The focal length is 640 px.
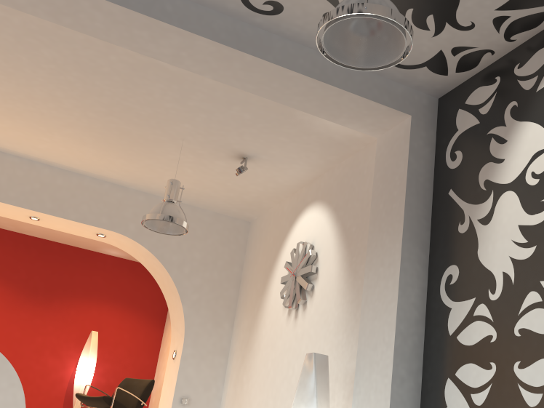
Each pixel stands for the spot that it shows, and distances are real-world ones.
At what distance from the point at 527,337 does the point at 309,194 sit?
3057 millimetres

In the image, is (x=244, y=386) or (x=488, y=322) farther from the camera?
(x=244, y=386)

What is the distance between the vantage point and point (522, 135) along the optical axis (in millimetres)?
3451

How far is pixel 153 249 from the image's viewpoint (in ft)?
21.8

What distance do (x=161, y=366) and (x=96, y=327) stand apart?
3.56ft

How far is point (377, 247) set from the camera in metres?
4.11

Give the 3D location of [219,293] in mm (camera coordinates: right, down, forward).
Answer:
(-558, 946, 6807)

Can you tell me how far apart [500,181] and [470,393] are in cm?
113

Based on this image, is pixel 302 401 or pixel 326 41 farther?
pixel 302 401

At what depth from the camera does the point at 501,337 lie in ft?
10.4

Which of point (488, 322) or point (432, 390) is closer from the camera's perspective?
point (488, 322)

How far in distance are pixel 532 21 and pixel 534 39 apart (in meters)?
0.13

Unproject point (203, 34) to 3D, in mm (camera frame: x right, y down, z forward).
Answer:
(-394, -970, 3697)

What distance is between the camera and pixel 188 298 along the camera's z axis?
21.8 ft

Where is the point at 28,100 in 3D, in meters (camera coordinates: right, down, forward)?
(-1.97, -0.83, 5.19)

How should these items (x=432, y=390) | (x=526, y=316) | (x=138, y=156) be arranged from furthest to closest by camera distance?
(x=138, y=156), (x=432, y=390), (x=526, y=316)

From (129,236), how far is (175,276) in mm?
635

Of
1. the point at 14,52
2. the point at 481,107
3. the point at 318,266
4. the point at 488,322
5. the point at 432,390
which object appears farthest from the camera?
the point at 318,266

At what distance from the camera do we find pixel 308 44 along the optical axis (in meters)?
3.95

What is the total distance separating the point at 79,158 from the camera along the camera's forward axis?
618cm

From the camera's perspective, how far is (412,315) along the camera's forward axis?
3.75 m

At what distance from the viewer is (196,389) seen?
6.42 meters

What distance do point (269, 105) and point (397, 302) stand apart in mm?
1781
